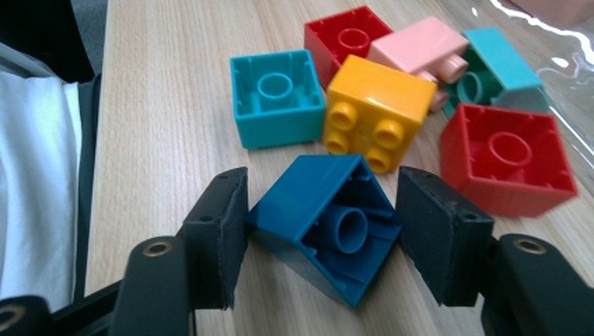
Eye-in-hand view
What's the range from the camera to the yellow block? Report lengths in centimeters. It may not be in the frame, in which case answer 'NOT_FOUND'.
9.5 centimeters
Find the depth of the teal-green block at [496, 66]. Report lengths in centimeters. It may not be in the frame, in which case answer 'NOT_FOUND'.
10.3 centimeters
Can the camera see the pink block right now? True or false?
true
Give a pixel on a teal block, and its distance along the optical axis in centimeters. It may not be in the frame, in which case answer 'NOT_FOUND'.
[276, 98], 11.1 centimeters
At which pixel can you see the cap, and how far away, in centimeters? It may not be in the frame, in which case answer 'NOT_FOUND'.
NOT_FOUND
